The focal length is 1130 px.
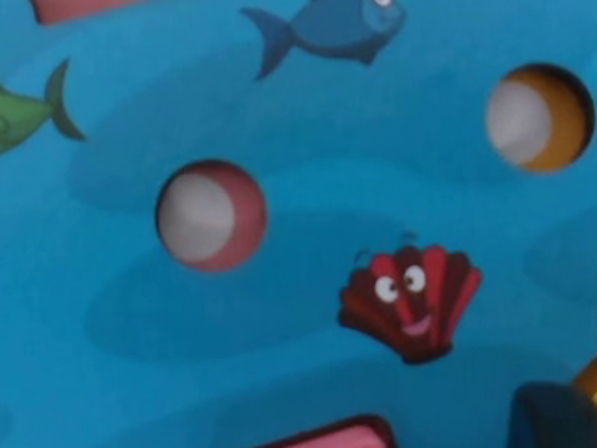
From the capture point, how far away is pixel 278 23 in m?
0.13

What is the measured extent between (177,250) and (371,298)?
0.02m

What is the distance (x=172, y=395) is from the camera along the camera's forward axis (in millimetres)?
125

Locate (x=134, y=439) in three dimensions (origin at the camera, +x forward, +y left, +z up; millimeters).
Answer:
(125, 18, -24)

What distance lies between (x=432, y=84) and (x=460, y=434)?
40 mm

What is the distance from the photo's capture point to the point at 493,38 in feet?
0.42

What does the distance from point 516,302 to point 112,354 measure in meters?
0.05

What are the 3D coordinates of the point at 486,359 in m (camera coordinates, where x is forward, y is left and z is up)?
(0.128, -0.021, -0.015)

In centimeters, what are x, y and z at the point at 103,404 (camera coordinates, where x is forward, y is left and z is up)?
(12.5, 2.1, -2.0)

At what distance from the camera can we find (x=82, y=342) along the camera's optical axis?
0.410 ft

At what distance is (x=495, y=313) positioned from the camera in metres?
0.13

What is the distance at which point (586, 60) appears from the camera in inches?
5.13

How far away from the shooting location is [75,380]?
12.5 cm

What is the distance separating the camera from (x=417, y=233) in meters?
0.13

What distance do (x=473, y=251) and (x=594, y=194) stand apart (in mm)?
16

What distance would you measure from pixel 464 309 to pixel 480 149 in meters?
0.02

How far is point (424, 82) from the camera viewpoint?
0.422 ft
